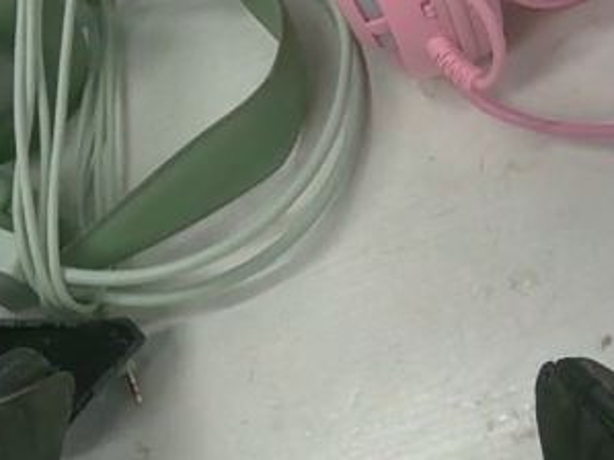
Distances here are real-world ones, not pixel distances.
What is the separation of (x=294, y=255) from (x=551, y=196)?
105mm

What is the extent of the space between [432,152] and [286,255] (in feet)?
0.237

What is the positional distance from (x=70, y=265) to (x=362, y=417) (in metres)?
0.126

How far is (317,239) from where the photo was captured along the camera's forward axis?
364mm

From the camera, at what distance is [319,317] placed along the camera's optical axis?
35.4 centimetres

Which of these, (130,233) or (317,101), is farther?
(317,101)

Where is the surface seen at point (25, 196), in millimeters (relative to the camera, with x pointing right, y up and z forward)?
(-106, 13, 337)

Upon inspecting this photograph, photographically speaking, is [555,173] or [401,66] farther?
[401,66]

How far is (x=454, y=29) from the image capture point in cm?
29.1

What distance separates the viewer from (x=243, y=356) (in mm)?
363

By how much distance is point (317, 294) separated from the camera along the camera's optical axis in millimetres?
357

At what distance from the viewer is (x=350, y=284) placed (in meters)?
0.353

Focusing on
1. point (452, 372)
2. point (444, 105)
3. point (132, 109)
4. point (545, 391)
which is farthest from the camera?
point (132, 109)

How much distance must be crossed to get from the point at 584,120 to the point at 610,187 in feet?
0.094

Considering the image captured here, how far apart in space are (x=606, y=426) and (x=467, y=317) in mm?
216

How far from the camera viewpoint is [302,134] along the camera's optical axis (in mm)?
377

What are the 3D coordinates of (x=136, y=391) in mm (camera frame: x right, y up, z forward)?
(-72, -69, 378)

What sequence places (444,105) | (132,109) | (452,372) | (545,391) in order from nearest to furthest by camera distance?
(545,391), (452,372), (444,105), (132,109)

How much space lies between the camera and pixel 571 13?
34.5 cm

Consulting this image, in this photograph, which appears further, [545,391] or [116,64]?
[116,64]

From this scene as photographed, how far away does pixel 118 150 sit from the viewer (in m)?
0.417

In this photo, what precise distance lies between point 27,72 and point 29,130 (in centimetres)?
2.5

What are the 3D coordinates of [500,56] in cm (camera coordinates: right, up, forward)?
(5.8, 5.2, 27.0)
